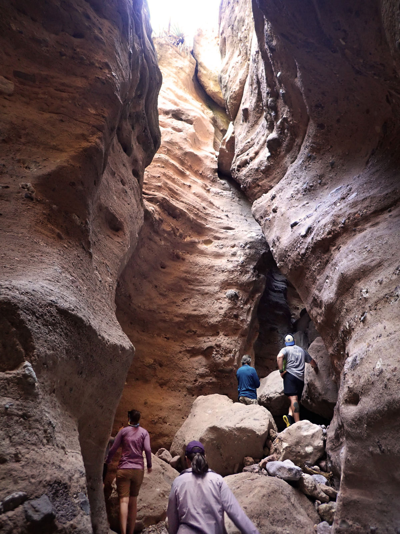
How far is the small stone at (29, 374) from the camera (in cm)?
171.0
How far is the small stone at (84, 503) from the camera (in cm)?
172.9
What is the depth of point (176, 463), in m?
3.92
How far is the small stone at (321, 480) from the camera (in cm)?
307.2
